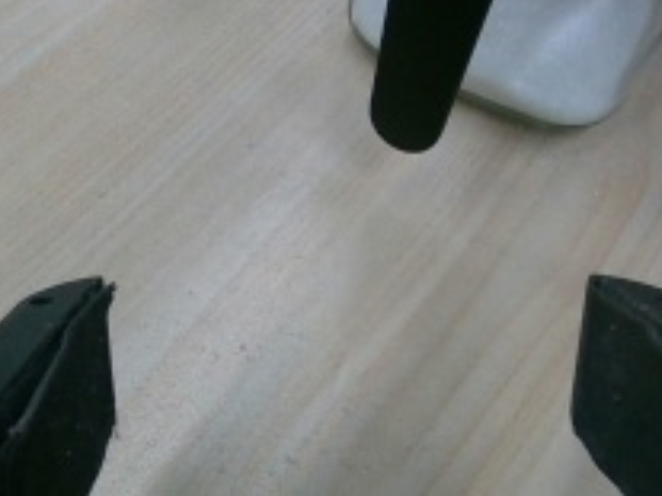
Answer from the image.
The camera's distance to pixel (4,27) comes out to 18.1 cm.
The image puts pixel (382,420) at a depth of 13.2 cm.
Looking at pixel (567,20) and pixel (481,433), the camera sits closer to pixel (481,433).
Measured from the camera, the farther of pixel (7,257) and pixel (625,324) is pixel (7,257).
